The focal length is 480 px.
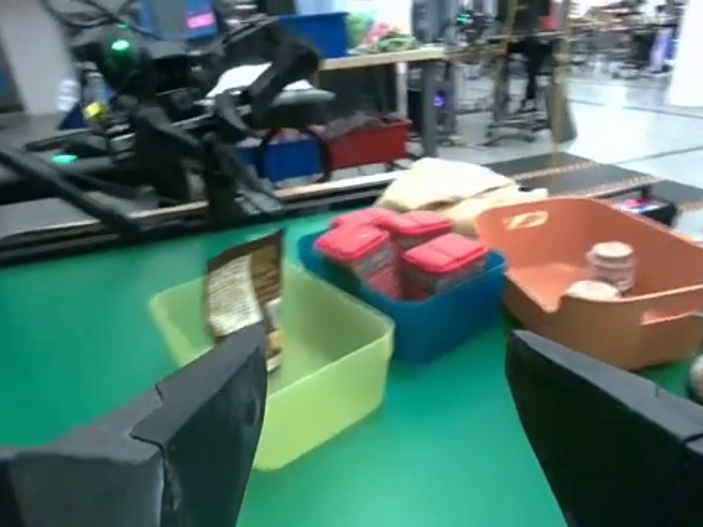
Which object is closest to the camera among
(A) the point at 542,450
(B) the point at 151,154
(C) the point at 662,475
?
(C) the point at 662,475

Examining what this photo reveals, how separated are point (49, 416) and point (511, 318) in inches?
16.57

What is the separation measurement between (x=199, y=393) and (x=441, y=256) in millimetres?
365

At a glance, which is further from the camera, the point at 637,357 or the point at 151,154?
the point at 151,154

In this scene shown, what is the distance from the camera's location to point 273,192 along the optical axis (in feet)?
2.717

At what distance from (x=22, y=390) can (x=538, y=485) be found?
0.430 metres

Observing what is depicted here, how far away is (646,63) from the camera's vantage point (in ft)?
15.894

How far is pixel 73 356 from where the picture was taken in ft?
1.532

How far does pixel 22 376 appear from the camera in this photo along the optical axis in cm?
43.7

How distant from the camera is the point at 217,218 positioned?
2.446 ft

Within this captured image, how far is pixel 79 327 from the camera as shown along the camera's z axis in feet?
1.699

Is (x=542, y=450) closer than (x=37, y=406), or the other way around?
(x=542, y=450)

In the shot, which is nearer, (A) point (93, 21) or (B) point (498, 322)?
(B) point (498, 322)

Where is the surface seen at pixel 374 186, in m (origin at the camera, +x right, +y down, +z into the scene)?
(0.042, -0.141, 0.876)

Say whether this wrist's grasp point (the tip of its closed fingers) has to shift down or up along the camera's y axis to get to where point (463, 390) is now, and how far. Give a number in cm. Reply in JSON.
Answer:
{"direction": "down", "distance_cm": 8.1}

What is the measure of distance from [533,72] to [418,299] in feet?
16.272

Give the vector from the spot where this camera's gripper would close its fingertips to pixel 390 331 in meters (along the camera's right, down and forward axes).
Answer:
(0.019, 0.031, 0.237)

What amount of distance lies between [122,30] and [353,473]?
1.731 feet

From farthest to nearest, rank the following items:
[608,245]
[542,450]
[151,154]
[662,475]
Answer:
[151,154]
[608,245]
[542,450]
[662,475]

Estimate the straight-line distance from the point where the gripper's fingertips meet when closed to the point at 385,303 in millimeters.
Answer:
292

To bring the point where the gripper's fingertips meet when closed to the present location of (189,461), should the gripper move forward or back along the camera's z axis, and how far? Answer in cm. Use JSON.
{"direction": "back", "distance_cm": 4.5}

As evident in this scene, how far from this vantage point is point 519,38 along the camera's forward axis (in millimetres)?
4502

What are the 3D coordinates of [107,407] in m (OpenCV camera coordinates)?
(-0.204, 0.121, 0.391)

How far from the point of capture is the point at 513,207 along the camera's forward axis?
0.518m

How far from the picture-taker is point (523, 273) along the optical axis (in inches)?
20.64

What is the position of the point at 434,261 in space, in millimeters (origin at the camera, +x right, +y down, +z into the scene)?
(72, -2, 416)

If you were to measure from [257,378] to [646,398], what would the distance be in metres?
0.067
